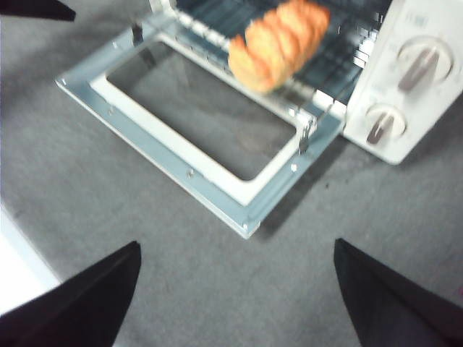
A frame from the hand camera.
gripper centering move for the bread at (283, 39) (millimetres; positive means right and up): [41, 77]
Camera frame vertical offset sign from the gripper's centerline for the oven at (381, 77): up
